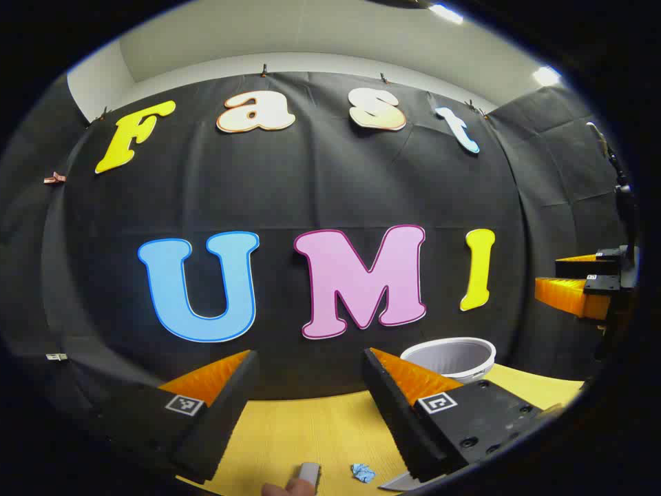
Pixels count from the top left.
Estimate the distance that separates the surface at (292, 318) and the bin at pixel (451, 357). 45.0 cm.
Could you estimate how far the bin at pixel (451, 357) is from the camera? 45.4 cm.
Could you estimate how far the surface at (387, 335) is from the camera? 58.7 cm.
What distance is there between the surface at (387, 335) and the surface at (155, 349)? 70.0 cm.
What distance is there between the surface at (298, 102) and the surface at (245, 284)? 68.2 cm.
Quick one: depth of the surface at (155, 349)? 42.8 cm.
